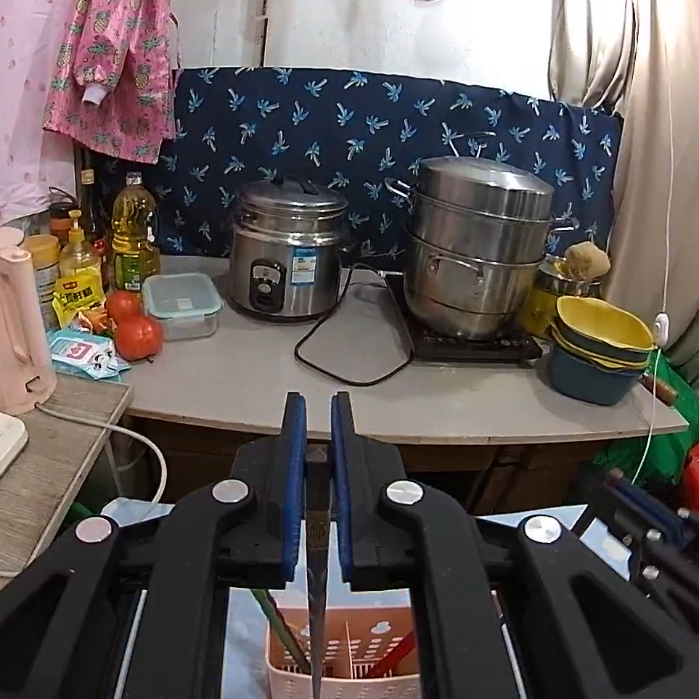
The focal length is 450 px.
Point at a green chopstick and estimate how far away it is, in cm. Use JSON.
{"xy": [278, 630], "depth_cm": 25.5}
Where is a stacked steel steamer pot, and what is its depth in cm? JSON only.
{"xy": [480, 244], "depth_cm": 74.6}
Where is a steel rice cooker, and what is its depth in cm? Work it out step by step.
Position in the image: (288, 259)
Opposite edges: (232, 248), (340, 253)
Span in the image = sqrt((340 - 232)**2 + (253 - 248)**2) = 108 px
True span ~ 22.0 cm
Depth = focal length * true span / span in the image = 450 * 22.0 / 108 = 91.7 cm
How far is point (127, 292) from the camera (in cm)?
82.8
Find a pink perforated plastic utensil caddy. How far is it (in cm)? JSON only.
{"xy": [345, 667], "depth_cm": 29.0}
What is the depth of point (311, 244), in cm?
86.0
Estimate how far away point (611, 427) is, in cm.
66.4
